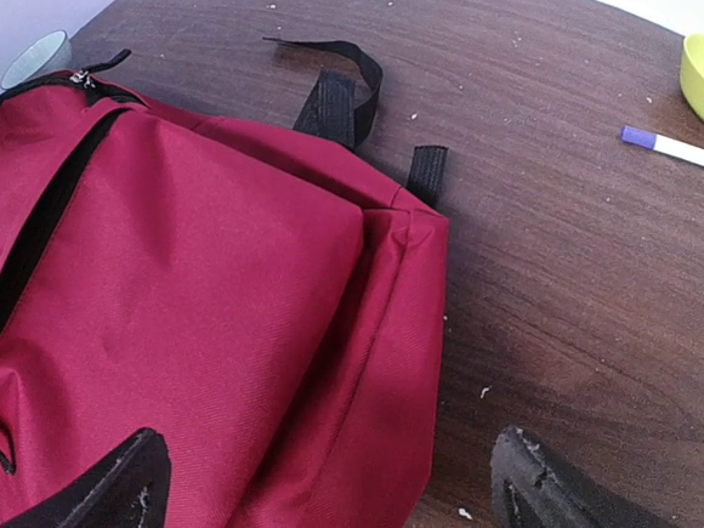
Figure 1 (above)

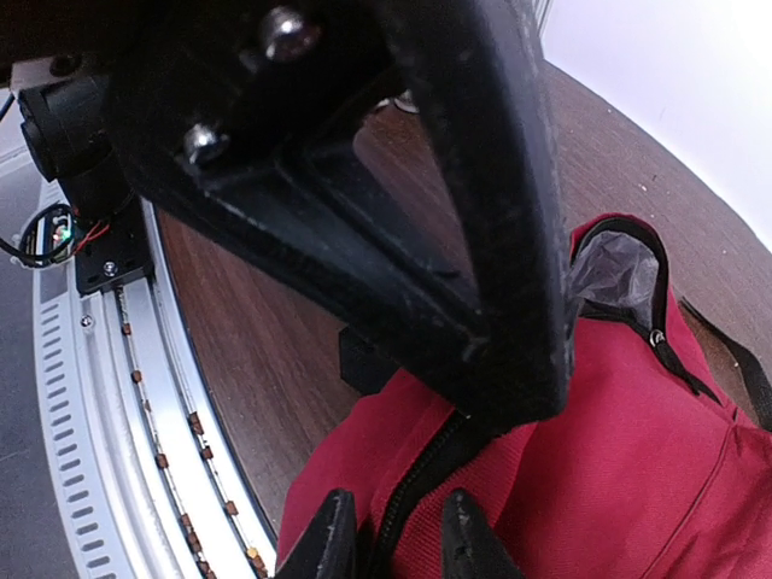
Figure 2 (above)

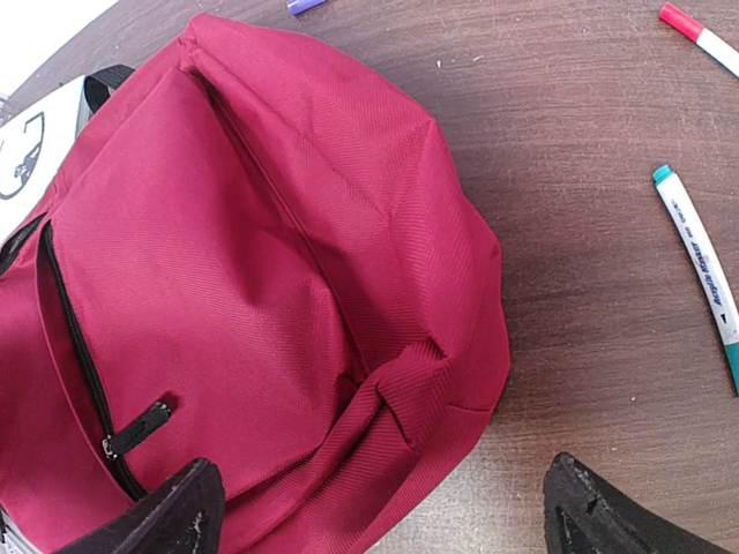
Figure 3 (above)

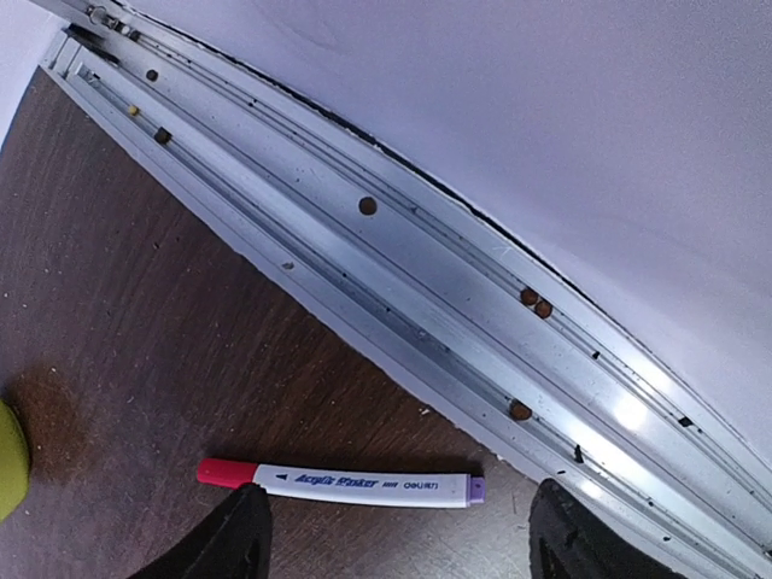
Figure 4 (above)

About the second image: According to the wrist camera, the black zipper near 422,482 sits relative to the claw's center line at 0.9 cm up.
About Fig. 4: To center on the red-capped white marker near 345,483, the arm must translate left.
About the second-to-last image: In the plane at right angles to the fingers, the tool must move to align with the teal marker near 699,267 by 15.2 cm right and 3.3 cm up.
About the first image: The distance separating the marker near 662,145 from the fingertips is 33.2 cm.
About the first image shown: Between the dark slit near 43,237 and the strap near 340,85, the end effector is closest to the dark slit.
